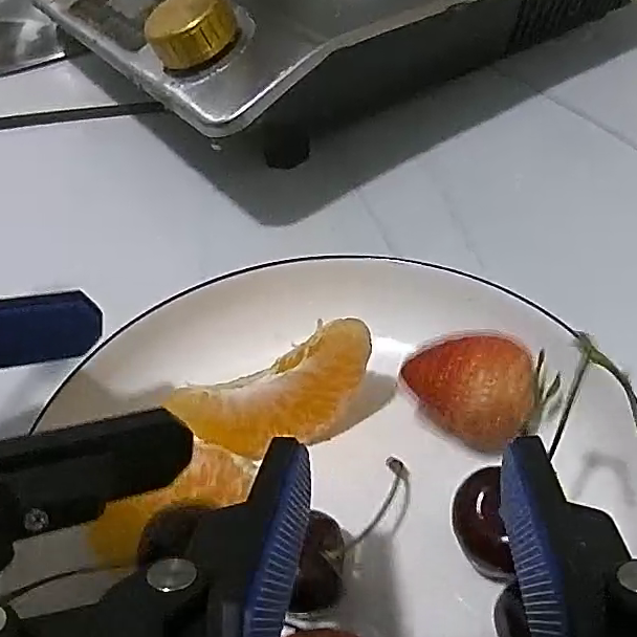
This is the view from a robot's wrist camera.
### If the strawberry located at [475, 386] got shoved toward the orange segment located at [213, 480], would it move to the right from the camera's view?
no

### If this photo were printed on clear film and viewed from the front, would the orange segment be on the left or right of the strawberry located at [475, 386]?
left

